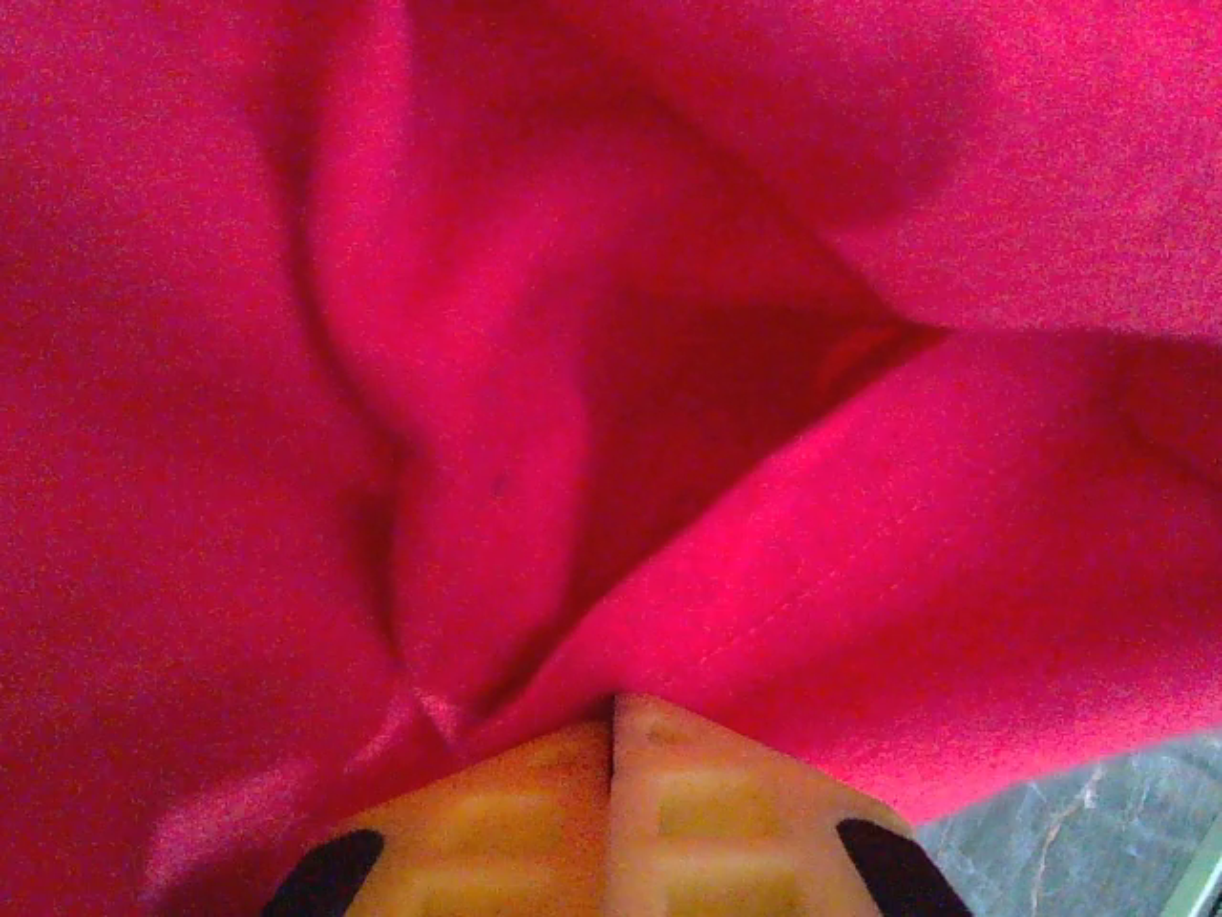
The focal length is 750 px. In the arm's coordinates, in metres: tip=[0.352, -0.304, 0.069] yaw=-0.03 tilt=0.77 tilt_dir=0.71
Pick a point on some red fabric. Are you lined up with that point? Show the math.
Red fabric: pixel (316, 373)
Spot straight below the gripper: (585, 726)
Gap right in the image ≈ -0.030 m
Gap up in the image ≈ 0.047 m
Image right, in the arm's axes = (cos(yaw), sin(yaw)) = (cos(-0.03), sin(-0.03)) = (1.000, -0.030)
Image up, in the arm's axes = (-sin(yaw), cos(yaw)) = (0.030, 1.000)
Move = gap right · image right + gap up · image up = -0.030 · (1.000, -0.030) + 0.047 · (0.030, 1.000) = (-0.029, 0.048) m
Goal = tip + move = (0.352, -0.304) + (-0.029, 0.048) = (0.323, -0.256) m
Length of the move = √((-0.029)² + 0.048²) = 0.056 m
Lined up (within 0.02 m)? 0.056 ≥ 0.02, so no
